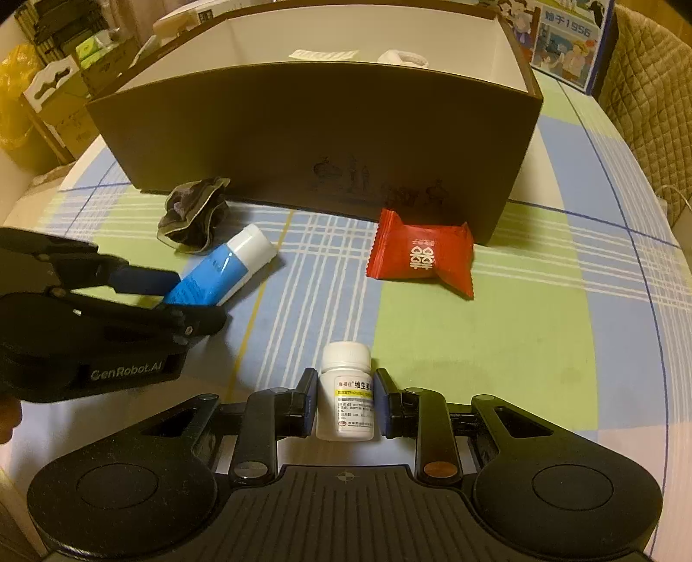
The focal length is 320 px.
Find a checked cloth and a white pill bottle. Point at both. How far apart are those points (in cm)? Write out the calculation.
Checked cloth: pixel (540, 328), depth ≈ 17.7 cm
White pill bottle: pixel (346, 389), depth ≈ 13.1 cm
Offset in the image plane ≈ 12.4 cm
Depth offset = 17.7 - 13.1 = 4.6 cm
Total distance = sqrt(offset in the image plane^2 + depth offset^2) = sqrt(12.4^2 + 4.6^2) = 13.2 cm
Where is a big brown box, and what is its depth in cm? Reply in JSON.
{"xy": [312, 143], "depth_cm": 17.7}
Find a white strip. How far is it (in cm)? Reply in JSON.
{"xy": [325, 54], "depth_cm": 30.2}
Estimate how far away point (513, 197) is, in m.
0.23
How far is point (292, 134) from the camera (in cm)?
17.4
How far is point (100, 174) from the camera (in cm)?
31.6
